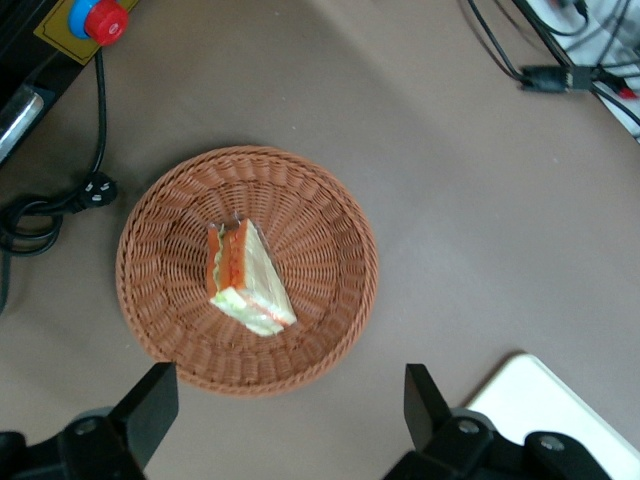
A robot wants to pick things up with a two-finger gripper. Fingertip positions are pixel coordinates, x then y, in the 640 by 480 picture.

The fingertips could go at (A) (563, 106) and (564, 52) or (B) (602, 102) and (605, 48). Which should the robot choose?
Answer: A

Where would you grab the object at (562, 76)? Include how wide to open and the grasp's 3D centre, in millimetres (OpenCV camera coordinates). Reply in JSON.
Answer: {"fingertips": [[562, 101], [564, 57]], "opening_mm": 56, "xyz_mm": [321, -221, 514]}

